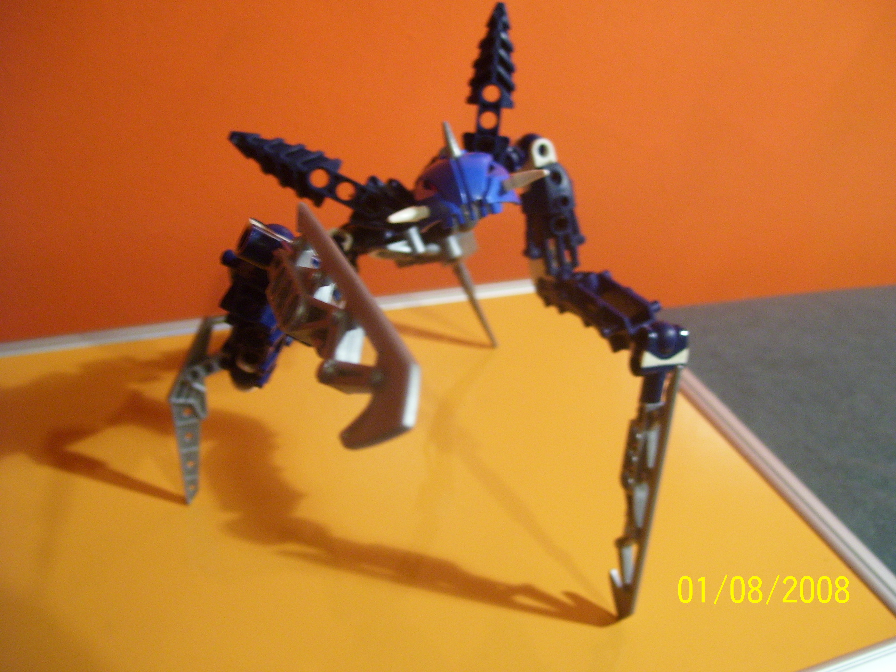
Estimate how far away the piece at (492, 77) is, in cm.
28.6
